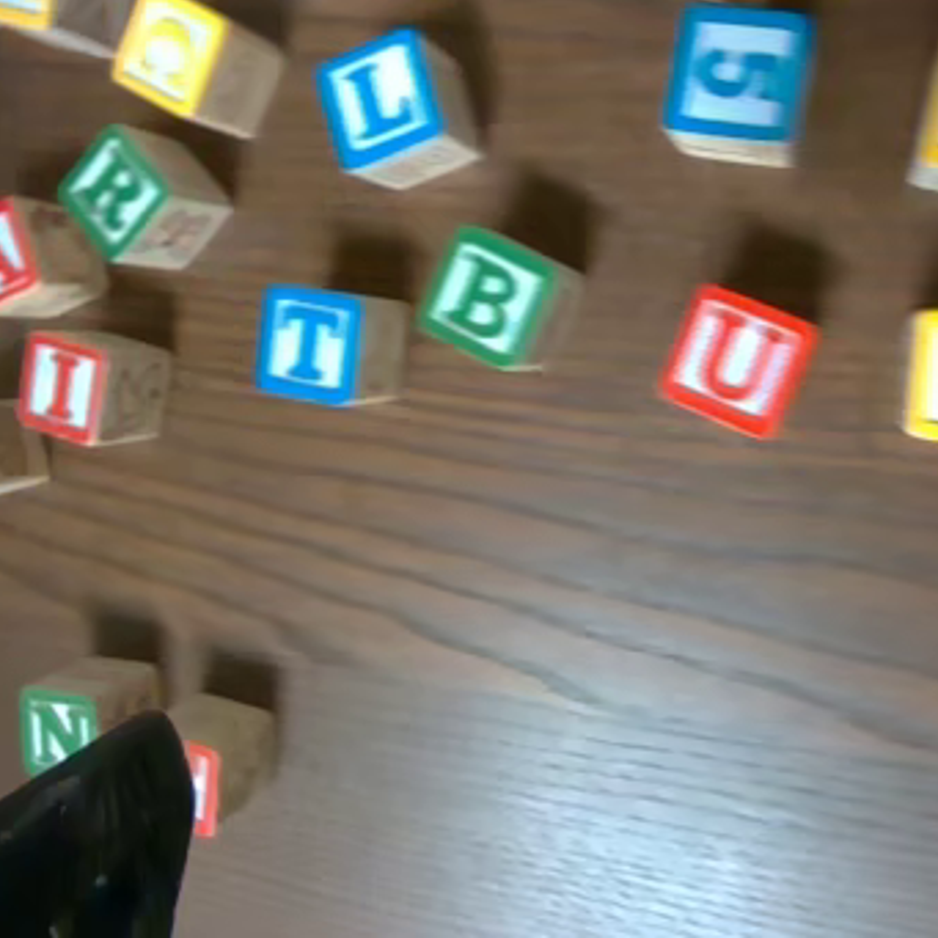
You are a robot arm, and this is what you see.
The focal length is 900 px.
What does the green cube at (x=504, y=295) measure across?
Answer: The real-world width of the green cube at (x=504, y=295) is close to 3.7 centimetres.
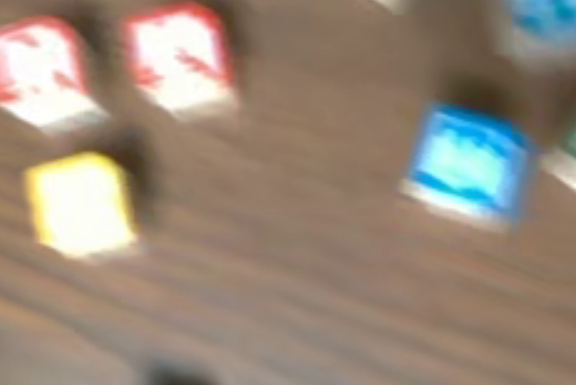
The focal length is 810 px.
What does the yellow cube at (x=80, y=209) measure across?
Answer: The real-world width of the yellow cube at (x=80, y=209) is close to 3.5 centimetres.
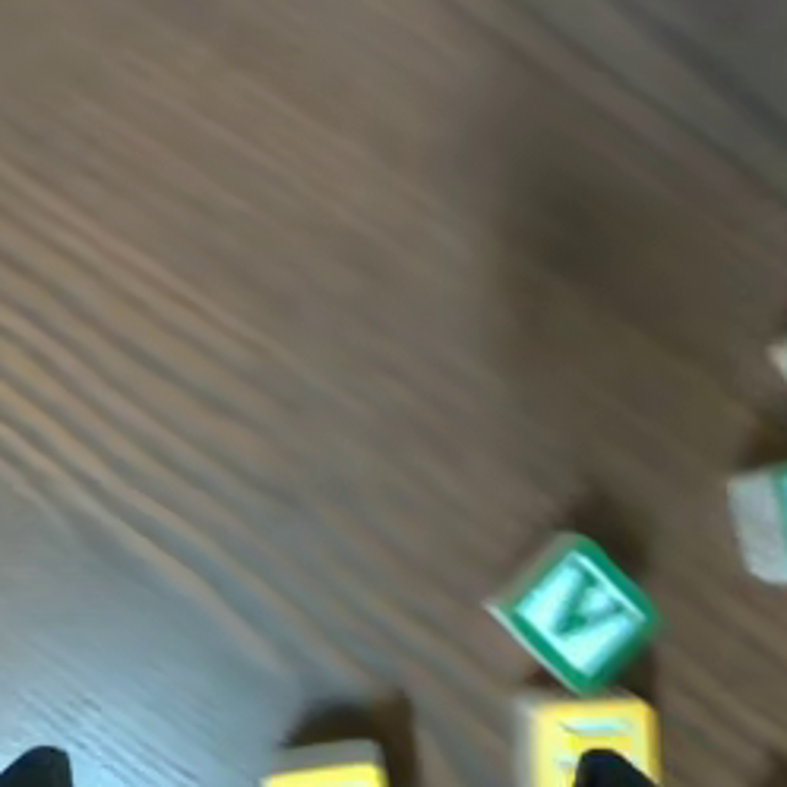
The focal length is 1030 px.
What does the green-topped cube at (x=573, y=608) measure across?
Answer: The real-world width of the green-topped cube at (x=573, y=608) is close to 3.5 centimetres.
